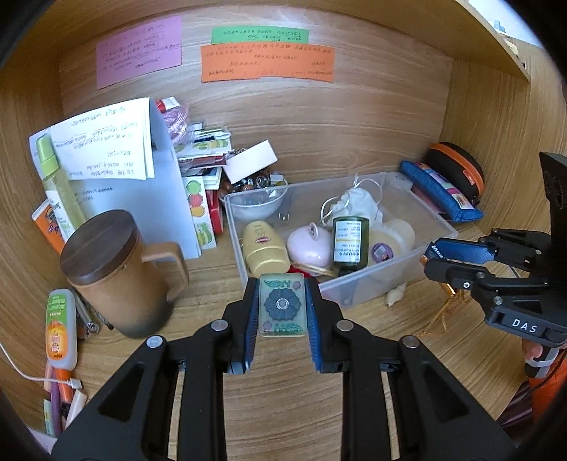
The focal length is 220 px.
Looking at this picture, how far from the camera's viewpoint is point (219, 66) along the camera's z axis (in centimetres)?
24.0

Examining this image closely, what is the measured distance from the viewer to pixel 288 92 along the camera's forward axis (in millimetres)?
293

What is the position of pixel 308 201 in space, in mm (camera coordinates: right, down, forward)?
(35, -41, 306)

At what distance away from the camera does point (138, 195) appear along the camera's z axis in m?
0.209

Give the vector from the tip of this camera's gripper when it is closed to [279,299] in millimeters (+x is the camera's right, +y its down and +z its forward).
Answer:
(-2, 1, -23)

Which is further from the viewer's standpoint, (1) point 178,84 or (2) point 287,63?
(2) point 287,63

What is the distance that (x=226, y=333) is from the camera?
74mm

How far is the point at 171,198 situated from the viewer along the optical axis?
0.224m

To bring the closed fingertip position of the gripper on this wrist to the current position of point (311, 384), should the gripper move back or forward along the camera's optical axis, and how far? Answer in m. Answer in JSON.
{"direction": "forward", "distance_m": 0.031}

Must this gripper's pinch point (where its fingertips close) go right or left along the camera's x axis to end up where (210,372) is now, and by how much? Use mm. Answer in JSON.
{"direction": "left", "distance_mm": 22}

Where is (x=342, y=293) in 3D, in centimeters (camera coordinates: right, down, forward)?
(5.3, 5.6, 18.4)

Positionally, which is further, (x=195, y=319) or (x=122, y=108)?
(x=195, y=319)

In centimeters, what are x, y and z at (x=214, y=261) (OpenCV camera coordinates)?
(-9.0, 4.1, 27.5)

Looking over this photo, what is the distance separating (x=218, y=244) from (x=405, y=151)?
1.419 ft

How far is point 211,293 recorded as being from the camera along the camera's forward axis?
23.7 centimetres

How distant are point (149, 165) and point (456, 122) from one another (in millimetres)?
574

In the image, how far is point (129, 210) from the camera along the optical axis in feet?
0.711

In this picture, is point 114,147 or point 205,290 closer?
point 114,147

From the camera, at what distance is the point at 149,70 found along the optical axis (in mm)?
205

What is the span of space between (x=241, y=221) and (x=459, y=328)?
33.0 centimetres

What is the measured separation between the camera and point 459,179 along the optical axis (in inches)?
12.54

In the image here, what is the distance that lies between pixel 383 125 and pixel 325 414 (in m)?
0.464

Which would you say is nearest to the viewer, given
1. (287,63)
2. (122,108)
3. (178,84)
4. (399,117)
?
(122,108)

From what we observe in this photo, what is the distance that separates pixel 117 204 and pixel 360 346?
0.277 meters

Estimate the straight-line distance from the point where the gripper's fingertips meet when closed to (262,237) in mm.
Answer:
125

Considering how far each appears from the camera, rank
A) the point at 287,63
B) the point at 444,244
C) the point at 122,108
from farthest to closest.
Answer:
the point at 287,63 → the point at 444,244 → the point at 122,108

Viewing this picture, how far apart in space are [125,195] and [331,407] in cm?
30.7
